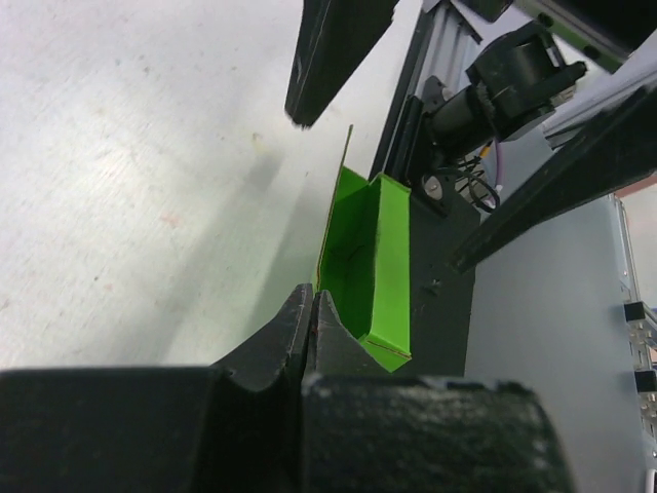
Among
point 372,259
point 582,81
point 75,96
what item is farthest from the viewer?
point 582,81

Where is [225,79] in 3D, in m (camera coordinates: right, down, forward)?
(-0.078, -0.132, 0.308)

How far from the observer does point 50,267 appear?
20.1cm

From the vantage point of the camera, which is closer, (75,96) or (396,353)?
(396,353)

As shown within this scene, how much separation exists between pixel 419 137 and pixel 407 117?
1.14 inches

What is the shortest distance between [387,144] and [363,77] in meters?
0.08

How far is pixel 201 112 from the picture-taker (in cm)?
28.6

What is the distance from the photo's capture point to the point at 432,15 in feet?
1.91

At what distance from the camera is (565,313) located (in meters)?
0.52

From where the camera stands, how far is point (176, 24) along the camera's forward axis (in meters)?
0.30

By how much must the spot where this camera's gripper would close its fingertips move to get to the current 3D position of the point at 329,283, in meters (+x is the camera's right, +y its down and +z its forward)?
(0.007, 0.004, 0.114)

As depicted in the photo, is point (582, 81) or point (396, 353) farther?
point (582, 81)

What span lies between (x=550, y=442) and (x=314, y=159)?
322 mm

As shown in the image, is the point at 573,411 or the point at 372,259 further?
the point at 573,411

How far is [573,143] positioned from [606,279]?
675 millimetres

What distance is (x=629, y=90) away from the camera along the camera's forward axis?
23.57 inches

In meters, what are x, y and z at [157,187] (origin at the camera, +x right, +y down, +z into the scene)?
(-0.104, -0.039, 0.249)

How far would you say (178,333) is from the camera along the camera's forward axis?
22.8 centimetres

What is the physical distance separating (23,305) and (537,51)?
0.41 meters

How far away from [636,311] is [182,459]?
2.612 feet

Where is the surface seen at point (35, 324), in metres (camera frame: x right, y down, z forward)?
(-0.139, 0.035, 0.190)

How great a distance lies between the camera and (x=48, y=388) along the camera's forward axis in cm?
3.2

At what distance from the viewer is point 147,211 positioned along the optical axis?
240 mm

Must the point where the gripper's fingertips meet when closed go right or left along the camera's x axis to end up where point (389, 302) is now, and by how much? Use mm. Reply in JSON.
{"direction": "right", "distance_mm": 35}

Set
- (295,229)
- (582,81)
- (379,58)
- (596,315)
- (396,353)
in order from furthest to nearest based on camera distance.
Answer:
1. (582,81)
2. (596,315)
3. (379,58)
4. (295,229)
5. (396,353)

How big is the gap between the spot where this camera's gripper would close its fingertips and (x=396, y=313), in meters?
0.05

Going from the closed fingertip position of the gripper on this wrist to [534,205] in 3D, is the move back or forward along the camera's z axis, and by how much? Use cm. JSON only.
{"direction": "back", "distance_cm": 3.3}
